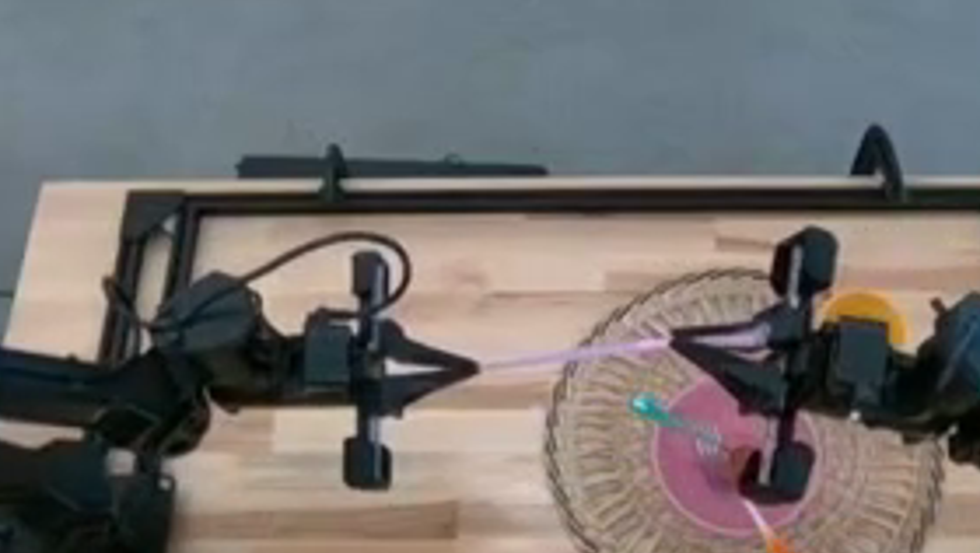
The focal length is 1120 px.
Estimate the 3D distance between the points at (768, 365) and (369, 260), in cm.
30.6
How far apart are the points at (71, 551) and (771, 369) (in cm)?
60.7
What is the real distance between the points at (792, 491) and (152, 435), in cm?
47.7
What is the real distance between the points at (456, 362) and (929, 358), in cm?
34.0
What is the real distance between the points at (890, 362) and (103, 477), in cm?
63.3
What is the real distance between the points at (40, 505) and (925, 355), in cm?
68.5
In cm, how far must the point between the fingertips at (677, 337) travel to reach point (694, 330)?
1.3
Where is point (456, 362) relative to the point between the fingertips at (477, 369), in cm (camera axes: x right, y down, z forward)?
-1.5, -0.5, -0.5
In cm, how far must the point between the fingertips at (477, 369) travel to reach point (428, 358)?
3.8
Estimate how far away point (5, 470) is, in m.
0.842
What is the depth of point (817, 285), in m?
0.779
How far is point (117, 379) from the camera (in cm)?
82.4
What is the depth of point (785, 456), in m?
0.735
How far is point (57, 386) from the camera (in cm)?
78.4
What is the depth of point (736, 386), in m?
0.784
